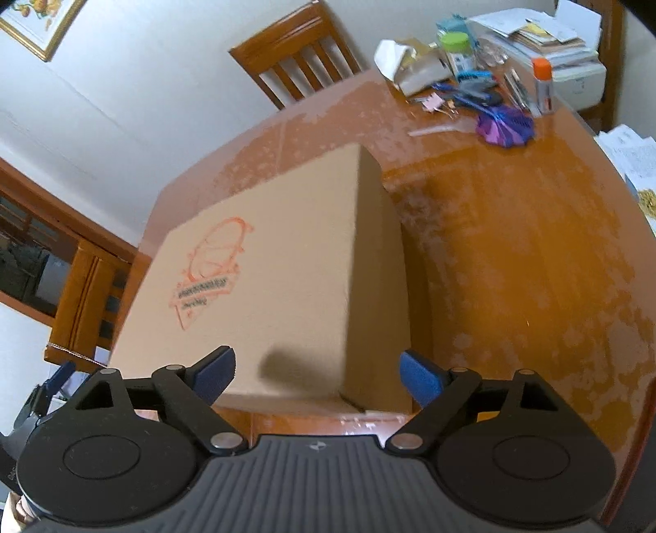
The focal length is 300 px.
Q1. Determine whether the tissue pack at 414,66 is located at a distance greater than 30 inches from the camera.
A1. No.

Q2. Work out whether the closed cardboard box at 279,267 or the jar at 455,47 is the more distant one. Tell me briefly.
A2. The jar is further away.

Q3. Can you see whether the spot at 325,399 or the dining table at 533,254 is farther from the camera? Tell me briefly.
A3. The dining table at 533,254 is the more distant one.

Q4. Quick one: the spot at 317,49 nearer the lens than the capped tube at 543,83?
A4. No.

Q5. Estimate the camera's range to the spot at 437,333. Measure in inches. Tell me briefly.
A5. Roughly 10.4 inches from the viewpoint.

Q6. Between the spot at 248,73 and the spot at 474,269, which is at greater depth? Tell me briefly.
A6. The spot at 248,73.

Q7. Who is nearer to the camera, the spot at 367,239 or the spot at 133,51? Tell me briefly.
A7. The spot at 367,239, I think.

